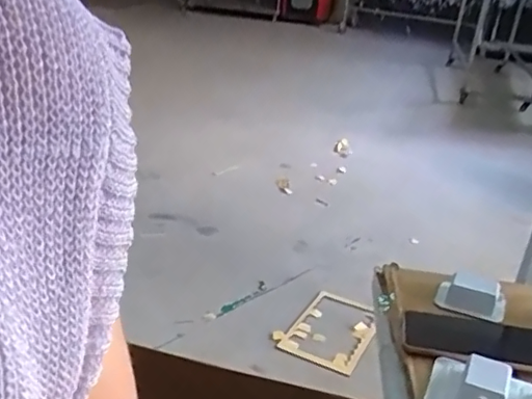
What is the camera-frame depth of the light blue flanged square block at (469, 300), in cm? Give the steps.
Edge pixels: (438, 287), (505, 306)
Actual size parallel to the image plane ~ 8.7 cm
Size in pixels = sqrt((505 - 438)**2 + (306 - 287)**2) = 70 px
Focal length ~ 610 px
Distance = focal length * actual size / size in pixels = 610 * 8.7 / 70 = 75.8 cm
